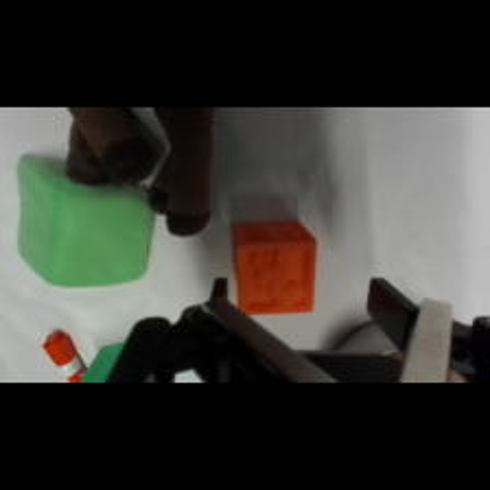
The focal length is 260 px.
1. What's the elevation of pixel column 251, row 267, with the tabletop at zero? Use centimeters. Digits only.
5.0
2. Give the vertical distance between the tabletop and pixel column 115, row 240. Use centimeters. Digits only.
2.8
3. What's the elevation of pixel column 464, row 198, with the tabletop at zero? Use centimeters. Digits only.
0.0
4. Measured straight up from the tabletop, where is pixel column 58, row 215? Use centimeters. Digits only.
4.5
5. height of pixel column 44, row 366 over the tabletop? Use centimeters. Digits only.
0.0
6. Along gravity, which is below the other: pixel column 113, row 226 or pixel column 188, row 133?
pixel column 113, row 226
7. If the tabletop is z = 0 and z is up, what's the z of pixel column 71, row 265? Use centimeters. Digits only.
4.3
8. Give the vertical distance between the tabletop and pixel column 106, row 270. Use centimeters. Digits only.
2.9
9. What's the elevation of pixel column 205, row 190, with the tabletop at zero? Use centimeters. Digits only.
4.6
